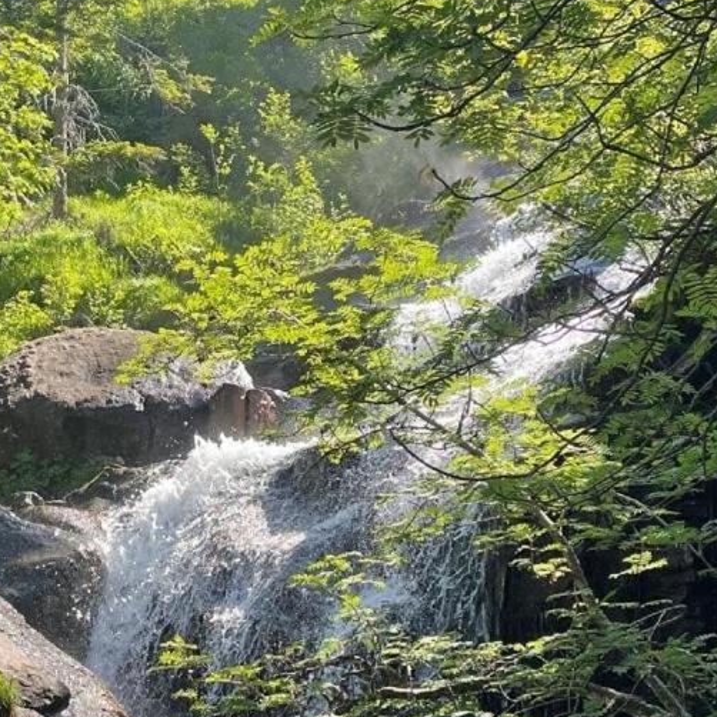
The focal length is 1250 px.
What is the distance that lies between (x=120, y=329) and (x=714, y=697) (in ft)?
45.1

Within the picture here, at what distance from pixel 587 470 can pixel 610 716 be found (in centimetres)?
136

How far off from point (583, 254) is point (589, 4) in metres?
0.88

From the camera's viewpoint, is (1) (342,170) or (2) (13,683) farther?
(1) (342,170)

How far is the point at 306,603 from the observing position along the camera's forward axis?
1161 cm

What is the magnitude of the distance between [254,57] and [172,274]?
9883 mm

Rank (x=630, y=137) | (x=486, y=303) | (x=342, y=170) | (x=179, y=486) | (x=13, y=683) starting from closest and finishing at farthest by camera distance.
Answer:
(x=630, y=137) → (x=486, y=303) → (x=13, y=683) → (x=179, y=486) → (x=342, y=170)

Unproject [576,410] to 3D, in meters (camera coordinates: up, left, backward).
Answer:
(-0.30, -1.19, -7.02)

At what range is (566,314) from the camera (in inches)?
143

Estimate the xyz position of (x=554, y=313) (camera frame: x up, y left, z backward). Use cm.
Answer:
(13, -61, -400)

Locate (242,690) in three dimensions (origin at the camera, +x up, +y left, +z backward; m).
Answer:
(-1.81, 0.63, -6.67)

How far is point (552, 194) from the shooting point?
4.36 meters

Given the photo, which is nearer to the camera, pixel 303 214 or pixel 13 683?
pixel 13 683

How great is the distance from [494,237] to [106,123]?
39.1 feet

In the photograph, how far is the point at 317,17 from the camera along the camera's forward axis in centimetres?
395

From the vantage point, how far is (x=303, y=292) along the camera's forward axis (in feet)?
19.6

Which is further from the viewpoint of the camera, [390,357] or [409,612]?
[409,612]

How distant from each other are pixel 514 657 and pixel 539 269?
244cm

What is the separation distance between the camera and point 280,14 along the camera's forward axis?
14.3 feet

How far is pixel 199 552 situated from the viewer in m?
13.0

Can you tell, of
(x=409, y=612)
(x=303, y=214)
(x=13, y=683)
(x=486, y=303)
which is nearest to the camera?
(x=486, y=303)

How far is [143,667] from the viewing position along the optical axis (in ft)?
39.5

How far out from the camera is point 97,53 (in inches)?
1023
